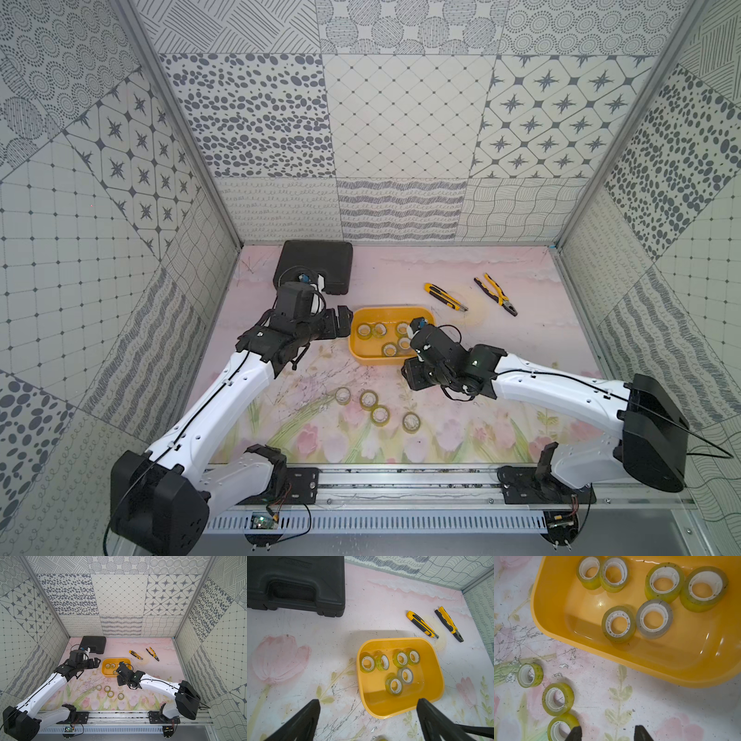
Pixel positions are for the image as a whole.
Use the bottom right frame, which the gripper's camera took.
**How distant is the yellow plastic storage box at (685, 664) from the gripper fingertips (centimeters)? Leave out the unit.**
14.1

